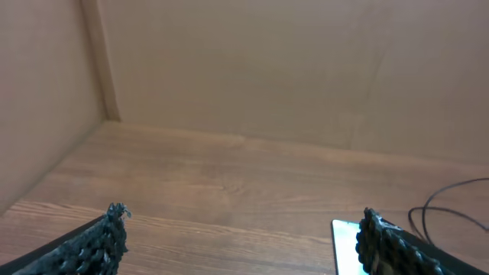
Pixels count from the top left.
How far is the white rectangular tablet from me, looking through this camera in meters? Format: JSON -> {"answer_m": 0.551}
